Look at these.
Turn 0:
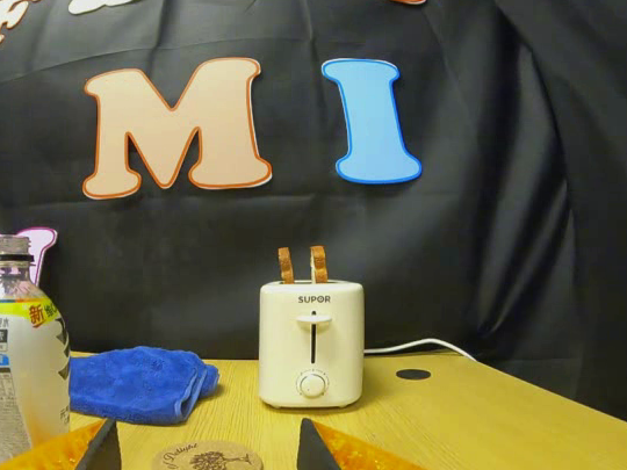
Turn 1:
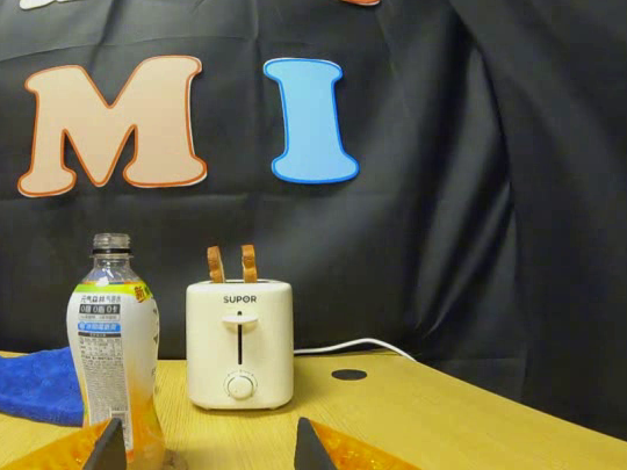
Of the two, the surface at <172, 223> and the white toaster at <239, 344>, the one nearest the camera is the white toaster at <239, 344>.
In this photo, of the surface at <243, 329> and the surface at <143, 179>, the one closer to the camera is the surface at <243, 329>.
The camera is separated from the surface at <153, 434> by 22 cm.
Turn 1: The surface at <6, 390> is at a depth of 30 cm.
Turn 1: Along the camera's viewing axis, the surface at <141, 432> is 20 cm out.
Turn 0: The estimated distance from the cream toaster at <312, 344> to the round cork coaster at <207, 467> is 23 cm.
